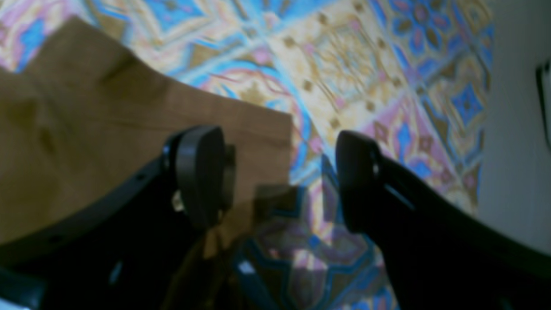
Q: What distance is the surface at x=426, y=97 from the camera at, in inches?
A: 7 in
Q: From where this photo was taken, how far away is the surface at x=290, y=171, in inches?
A: 6 in
Q: What distance separates the surface at x=349, y=40 from the camera, in inches?
A: 7 in
Q: I want to know how far the surface at x=106, y=58 is from the camera. Answer in inches.
A: 5 in
Q: What's the z-distance of the surface at x=18, y=211 from the camera, in inches?
A: 4 in
Q: hey which is further back, the surface at x=36, y=165 or the surface at x=160, y=45
A: The surface at x=160, y=45
